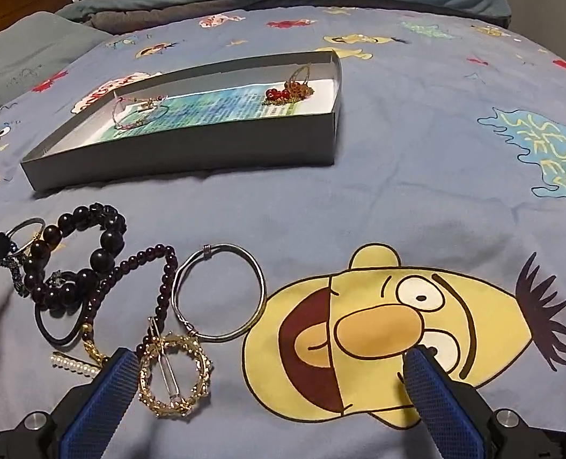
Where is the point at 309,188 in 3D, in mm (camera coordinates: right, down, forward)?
(16, -24, 192)

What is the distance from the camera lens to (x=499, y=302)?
13.2 cm

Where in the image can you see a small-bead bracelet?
(149, 279)

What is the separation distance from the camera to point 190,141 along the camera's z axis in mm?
208

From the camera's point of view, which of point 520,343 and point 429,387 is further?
point 520,343

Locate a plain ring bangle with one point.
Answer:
[219, 293]

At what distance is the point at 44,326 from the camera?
158 mm

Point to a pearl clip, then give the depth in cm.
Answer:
(76, 365), 14.1 cm

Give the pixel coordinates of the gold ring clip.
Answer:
(176,376)

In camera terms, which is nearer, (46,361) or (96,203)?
(46,361)

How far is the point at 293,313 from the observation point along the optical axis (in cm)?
14.4

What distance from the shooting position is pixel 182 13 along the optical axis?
1.009 meters

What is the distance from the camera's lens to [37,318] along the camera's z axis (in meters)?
0.161

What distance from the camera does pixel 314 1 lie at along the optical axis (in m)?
0.982

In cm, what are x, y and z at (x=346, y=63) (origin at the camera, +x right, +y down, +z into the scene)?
(8.5, -22.0, 39.2)

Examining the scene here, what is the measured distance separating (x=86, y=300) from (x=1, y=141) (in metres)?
0.524

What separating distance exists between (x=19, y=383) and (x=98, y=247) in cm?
10.3

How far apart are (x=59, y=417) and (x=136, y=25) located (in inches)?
55.28

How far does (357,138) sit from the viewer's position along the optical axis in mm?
236

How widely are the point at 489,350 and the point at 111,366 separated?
5.83 inches

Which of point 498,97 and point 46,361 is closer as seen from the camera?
point 46,361
